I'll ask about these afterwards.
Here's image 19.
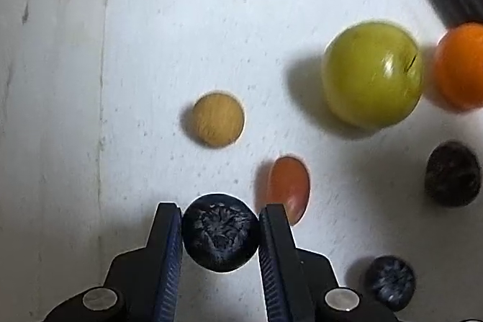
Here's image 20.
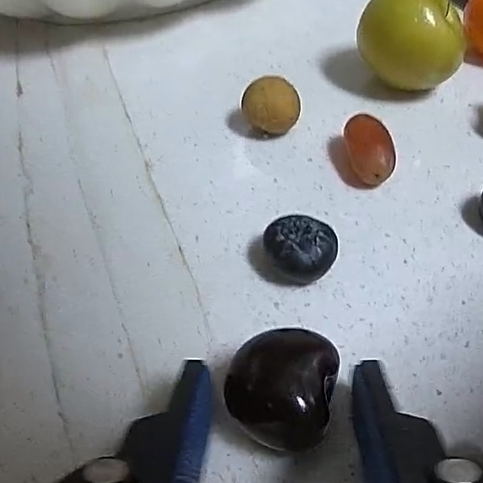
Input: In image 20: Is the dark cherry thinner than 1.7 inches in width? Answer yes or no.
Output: Yes
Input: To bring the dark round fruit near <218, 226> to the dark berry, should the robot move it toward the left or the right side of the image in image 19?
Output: Right
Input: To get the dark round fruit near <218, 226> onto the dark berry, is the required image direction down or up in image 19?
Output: Down
